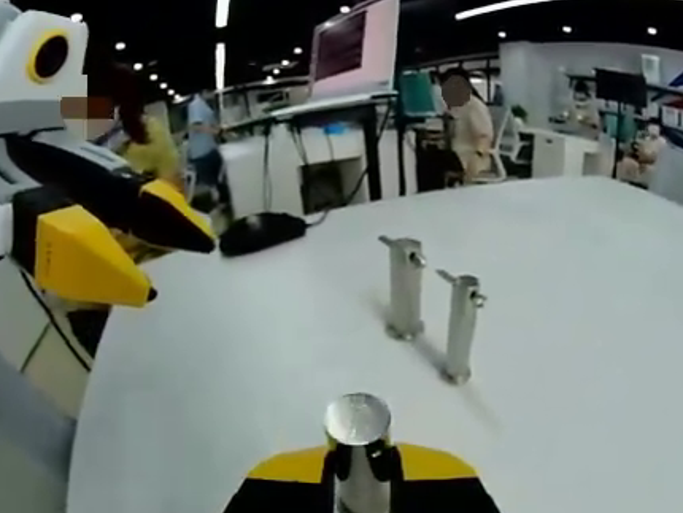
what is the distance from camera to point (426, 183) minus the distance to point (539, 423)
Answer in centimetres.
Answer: Roughly 215.3 cm.
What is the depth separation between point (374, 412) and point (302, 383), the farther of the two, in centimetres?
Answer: Roughly 9.4 cm.
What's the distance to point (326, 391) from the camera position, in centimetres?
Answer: Roughly 18.0 cm.
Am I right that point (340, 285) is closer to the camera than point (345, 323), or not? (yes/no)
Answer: No.
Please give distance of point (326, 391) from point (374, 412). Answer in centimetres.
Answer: Roughly 9.3 cm.
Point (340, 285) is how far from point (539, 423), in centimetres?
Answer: Roughly 19.8 cm.
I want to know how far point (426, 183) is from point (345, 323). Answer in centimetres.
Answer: Roughly 220.8 cm.
